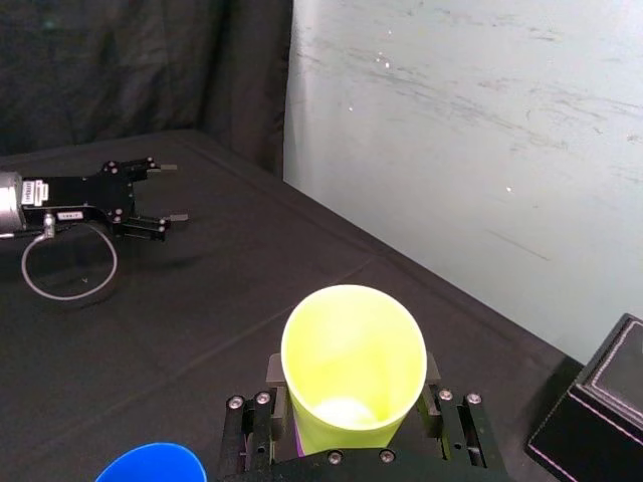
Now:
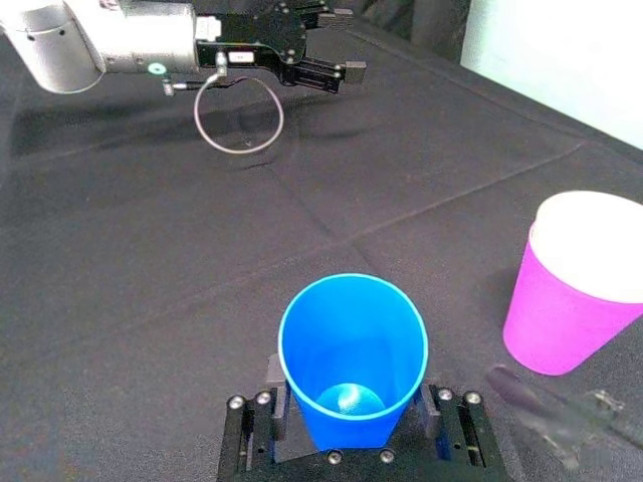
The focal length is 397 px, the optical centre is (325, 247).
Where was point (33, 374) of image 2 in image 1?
out of view
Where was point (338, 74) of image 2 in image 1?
[162, 228]
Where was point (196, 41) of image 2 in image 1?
[22, 206]
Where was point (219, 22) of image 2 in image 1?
[47, 185]
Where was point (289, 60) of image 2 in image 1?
[117, 219]
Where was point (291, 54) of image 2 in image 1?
[118, 214]
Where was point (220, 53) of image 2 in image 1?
[48, 215]
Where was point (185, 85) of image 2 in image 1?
[12, 235]
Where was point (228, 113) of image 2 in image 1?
[65, 245]
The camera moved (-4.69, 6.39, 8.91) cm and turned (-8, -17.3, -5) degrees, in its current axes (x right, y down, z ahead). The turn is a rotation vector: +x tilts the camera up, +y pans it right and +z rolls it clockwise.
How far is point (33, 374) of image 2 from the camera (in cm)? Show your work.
In image 1: out of view, so can't triangulate
Depth by eye ≈ 23.8 cm
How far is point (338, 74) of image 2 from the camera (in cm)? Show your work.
In image 1: (162, 228)
Lens distortion: small
With the camera's turn undone = (162, 228) rotated by (8, 17.3, 5) degrees = (293, 166)
Shift in y = 166 − 74 = 92 px
Pixels from centre = 166 − 247 = -81 px
Depth = (focal length × move down − pixels from centre × move ahead) / shift = (397 × 6.39 − (-81) × 8.91) / 92 = (2536.83 − (-721.71)) / 92 = 3258.54 / 92 = 35.4 cm
